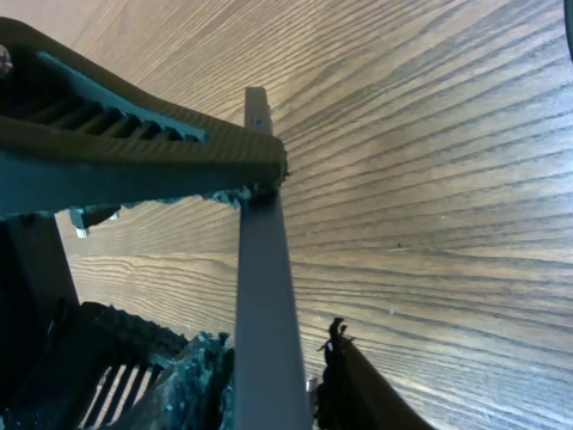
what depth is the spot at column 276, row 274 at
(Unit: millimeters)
~86 mm
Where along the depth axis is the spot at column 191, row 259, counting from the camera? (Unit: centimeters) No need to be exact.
~37 cm
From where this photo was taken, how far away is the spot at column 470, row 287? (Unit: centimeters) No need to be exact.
~19 cm
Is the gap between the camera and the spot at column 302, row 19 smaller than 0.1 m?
No
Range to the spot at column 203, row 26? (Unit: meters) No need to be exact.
~0.36 m
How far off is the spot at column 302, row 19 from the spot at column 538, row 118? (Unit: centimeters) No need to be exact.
~17 cm
